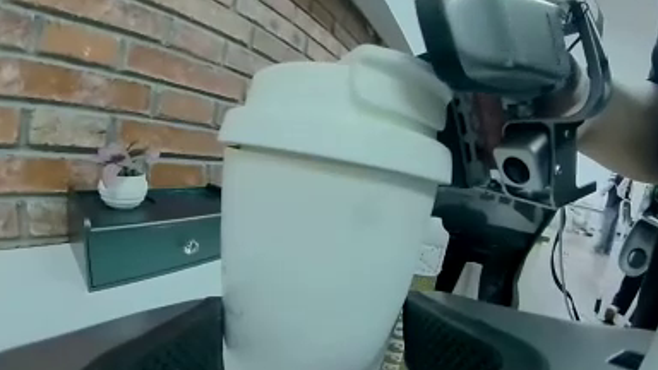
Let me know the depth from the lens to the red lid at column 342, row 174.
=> No red lid in view, so I can't say.
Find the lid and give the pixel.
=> column 343, row 124
